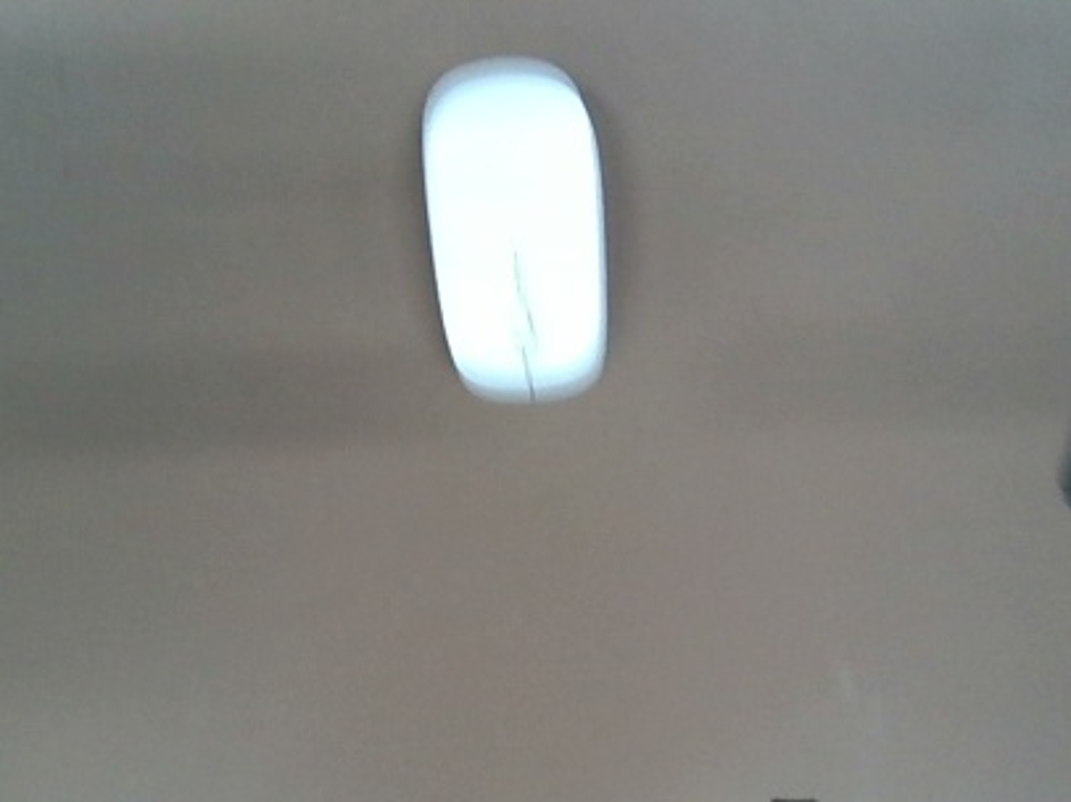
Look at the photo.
| physical length of the mouse at (515, 233) (cm) | 12.4 |
